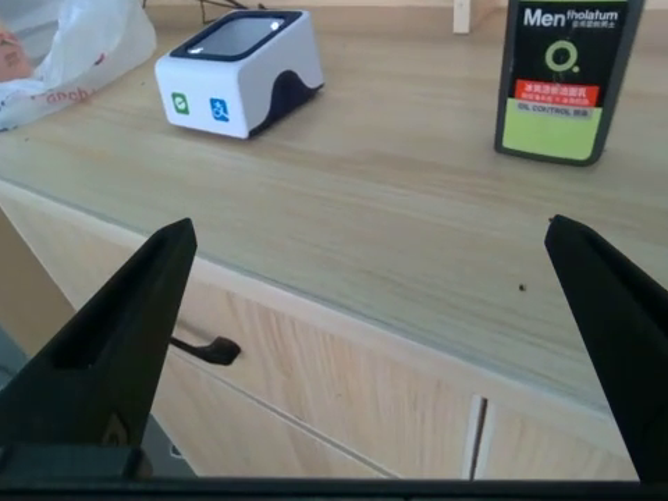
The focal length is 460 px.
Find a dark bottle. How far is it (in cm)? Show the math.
Position in the image: (567, 77)
Opposite edges: (502, 72), (621, 84)
Size in pixels = sqrt((621 - 502)^2 + (84 - 72)^2) = 120 px
True size ≈ 6.0 cm
Distance = focal length * true size / size in pixels = 460 * 6.0 / 120 = 23.0 cm
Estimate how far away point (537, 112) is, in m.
0.254
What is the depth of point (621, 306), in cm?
9.2
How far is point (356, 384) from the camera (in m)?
0.233
